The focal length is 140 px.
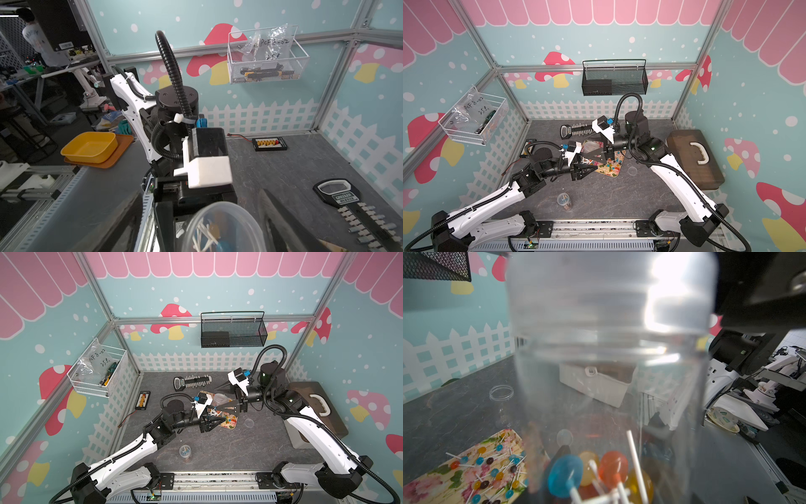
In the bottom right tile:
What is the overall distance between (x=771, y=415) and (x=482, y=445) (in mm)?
1509

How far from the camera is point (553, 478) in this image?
0.065 meters

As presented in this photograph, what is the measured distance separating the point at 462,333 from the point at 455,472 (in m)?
0.459

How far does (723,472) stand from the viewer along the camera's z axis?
491 millimetres

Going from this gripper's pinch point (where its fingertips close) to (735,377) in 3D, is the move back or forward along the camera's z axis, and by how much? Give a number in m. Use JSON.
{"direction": "forward", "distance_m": 0.228}

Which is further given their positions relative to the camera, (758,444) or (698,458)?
(758,444)

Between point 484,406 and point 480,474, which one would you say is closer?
point 480,474

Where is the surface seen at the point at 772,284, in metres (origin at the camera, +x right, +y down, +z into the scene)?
(0.100, -0.050, 0.084)

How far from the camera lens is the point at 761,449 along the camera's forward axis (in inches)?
25.30

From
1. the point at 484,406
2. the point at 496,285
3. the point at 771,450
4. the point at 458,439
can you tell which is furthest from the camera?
the point at 771,450

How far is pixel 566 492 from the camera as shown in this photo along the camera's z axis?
8.0 centimetres

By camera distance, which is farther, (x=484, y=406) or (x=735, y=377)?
(x=484, y=406)

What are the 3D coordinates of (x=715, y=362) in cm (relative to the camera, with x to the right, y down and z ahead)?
(26.3, -2.7, 34.2)

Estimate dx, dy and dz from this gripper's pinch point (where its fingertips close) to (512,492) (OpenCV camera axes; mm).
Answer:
(-205, 193, 212)

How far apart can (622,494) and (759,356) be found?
39.8 cm

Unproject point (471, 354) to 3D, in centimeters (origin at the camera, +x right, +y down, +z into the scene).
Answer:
(-56.2, -7.5, 58.7)

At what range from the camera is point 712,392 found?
0.352 metres

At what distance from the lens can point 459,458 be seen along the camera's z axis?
0.333 m

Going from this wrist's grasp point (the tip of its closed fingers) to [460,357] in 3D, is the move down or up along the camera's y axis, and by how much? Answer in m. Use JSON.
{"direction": "up", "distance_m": 0.110}

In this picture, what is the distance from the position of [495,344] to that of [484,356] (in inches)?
2.89

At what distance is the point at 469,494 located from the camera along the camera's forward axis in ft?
0.949

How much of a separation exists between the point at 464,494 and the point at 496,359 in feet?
1.899

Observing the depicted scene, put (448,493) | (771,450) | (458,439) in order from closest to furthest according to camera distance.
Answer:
(448,493) < (458,439) < (771,450)

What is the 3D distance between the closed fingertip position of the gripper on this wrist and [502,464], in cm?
38.9

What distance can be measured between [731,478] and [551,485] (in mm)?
681

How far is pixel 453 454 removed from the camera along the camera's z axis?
339 millimetres

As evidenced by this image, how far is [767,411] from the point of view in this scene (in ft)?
3.135
